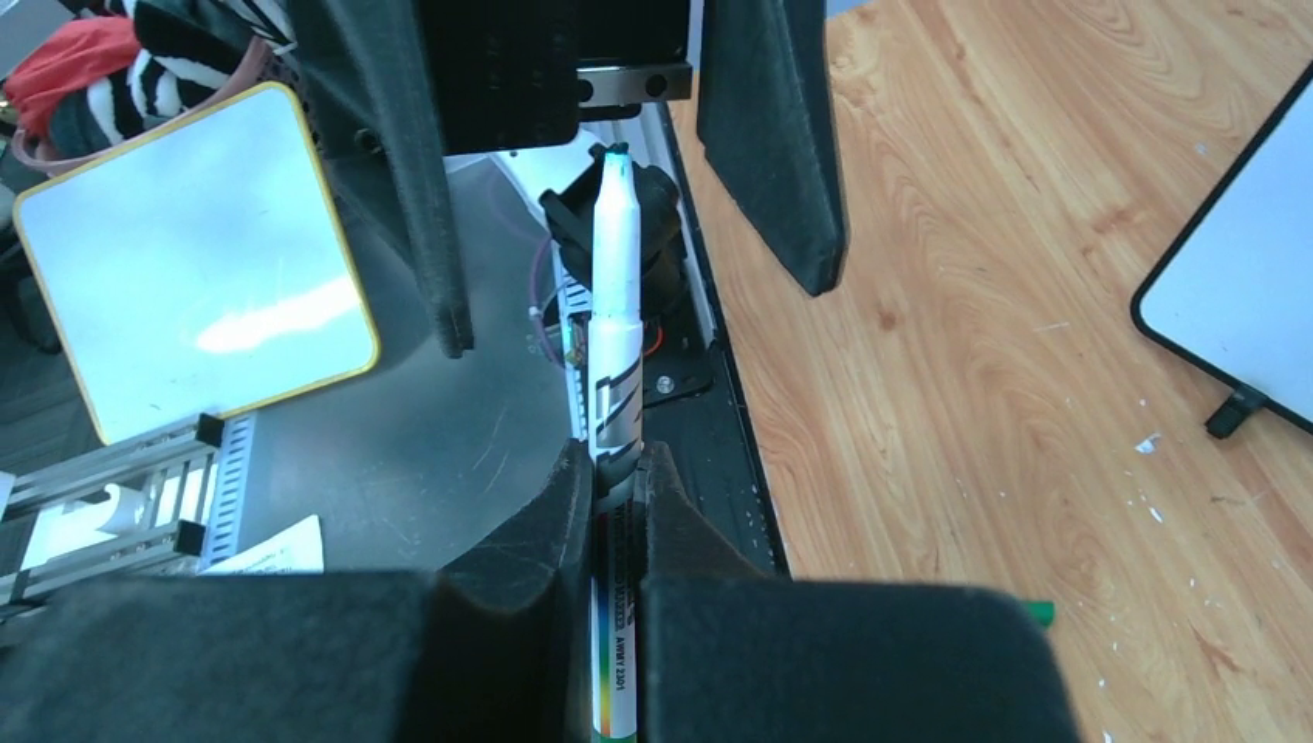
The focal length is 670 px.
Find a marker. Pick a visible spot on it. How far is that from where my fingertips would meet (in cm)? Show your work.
Where the fingertips would meet: pixel (623, 455), depth ≈ 14.9 cm
Marker: pixel (617, 225), depth ≈ 11.3 cm
Forward = object depth − fingertip depth = 11.3 − 14.9 = -3.6 cm
Right of the fingertips ≈ 0.0 cm
Down from the fingertips ≈ -4.4 cm
Distance = √(forward² + right² + down²) = √((-3.6)² + 0.0² + (-4.4)²) = 5.7 cm
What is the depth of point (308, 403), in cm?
64.4
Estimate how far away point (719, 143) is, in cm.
15.7
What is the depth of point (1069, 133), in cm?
50.4
